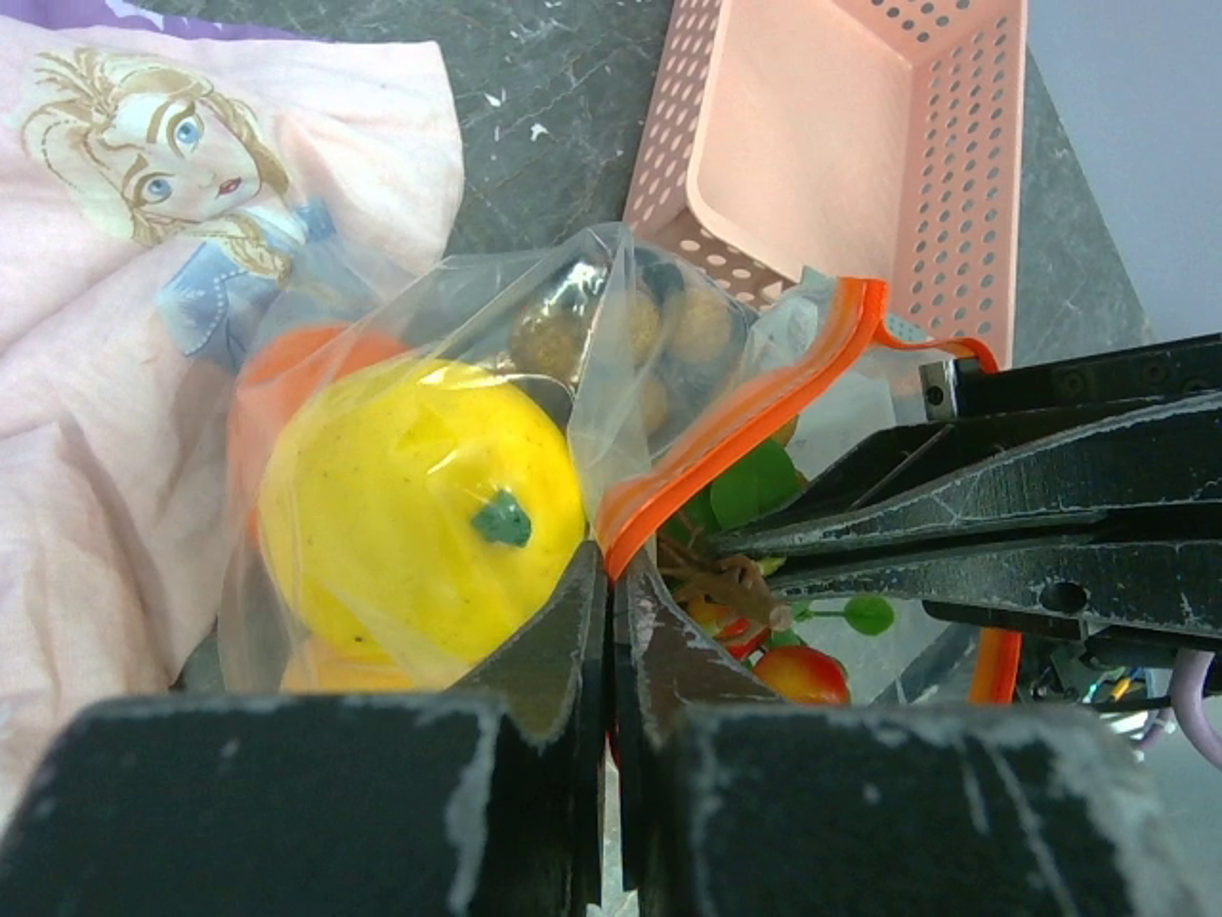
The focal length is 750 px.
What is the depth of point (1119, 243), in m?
0.66
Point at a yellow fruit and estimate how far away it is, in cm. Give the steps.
Position in the image: (422, 520)
Opposite edges: (301, 617), (533, 404)
Size in pixels = √((533 - 301)² + (617 - 404)²) = 315 px
Real size ≈ 7.8 cm
Depth = focal length × real size / size in pixels = 750 × 7.8 / 315 = 18.6 cm
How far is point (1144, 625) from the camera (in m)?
0.16
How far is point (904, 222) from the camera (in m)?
0.49
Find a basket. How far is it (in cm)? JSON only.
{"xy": [837, 138], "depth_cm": 47.5}
